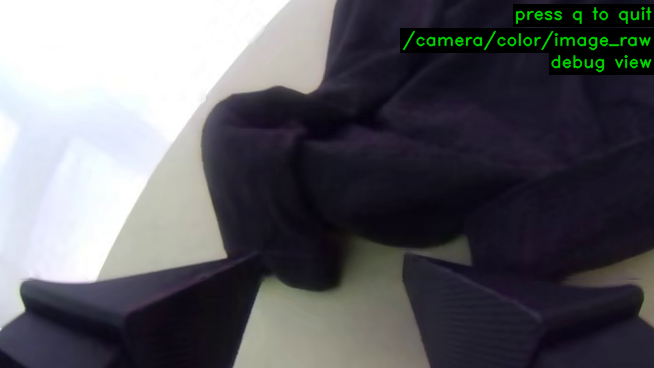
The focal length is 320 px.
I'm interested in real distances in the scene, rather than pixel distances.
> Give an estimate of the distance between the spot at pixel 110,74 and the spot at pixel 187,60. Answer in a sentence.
It's about 13 cm.
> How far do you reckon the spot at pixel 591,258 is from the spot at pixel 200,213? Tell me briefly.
Around 28 cm.
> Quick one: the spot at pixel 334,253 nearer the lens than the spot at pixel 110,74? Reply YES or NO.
YES
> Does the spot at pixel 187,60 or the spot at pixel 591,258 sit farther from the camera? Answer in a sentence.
The spot at pixel 187,60 is further.
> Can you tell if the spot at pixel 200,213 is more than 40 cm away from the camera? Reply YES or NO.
NO
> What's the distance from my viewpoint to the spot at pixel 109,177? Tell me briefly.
44 cm.
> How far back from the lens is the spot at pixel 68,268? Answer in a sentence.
It's roughly 43 cm from the lens.
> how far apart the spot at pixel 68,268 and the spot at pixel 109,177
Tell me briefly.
Roughly 21 cm in a straight line.
